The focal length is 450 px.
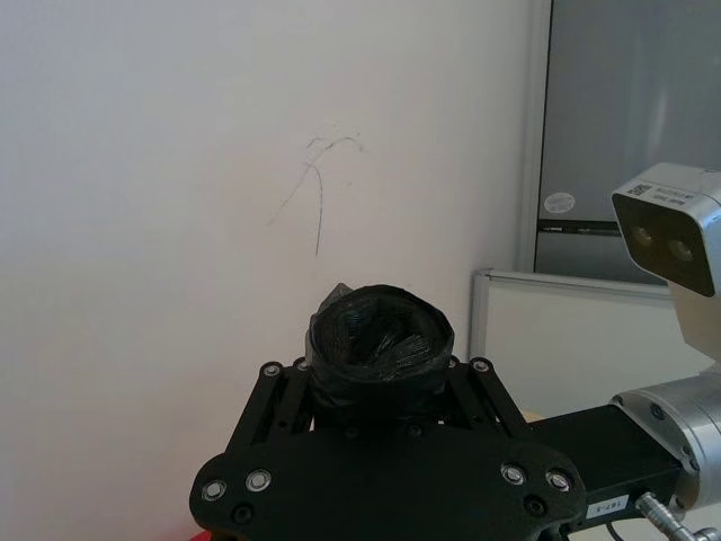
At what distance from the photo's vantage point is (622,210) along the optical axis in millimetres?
194

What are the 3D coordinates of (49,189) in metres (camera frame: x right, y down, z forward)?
(-0.216, -0.057, 0.305)

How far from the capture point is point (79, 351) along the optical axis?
336mm

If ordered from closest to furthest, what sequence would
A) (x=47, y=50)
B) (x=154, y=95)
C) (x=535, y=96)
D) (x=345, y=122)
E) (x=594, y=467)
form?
1. (x=594, y=467)
2. (x=47, y=50)
3. (x=154, y=95)
4. (x=345, y=122)
5. (x=535, y=96)

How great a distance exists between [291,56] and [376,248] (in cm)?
26.7

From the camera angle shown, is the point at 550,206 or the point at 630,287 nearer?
the point at 630,287

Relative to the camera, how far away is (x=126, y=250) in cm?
35.3

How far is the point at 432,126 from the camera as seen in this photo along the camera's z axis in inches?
26.38

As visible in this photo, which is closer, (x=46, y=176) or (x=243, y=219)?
(x=46, y=176)

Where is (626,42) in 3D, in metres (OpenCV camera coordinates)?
(0.525, -0.451, 0.862)

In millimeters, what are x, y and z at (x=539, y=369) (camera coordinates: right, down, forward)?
(342, 185, 841)

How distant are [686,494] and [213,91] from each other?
425 mm

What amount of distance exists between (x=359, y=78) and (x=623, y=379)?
657mm

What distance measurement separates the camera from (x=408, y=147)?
63.1cm

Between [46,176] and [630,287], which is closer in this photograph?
[46,176]

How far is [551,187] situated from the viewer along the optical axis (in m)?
0.981

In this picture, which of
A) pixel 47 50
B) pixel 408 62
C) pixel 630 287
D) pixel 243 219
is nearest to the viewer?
pixel 47 50

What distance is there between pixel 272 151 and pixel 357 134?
0.137 metres

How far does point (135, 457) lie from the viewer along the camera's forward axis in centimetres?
38.3

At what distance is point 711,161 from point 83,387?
1026 millimetres

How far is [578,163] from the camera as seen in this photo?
940 millimetres

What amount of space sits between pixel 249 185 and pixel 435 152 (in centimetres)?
35.8

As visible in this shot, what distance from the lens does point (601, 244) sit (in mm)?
937
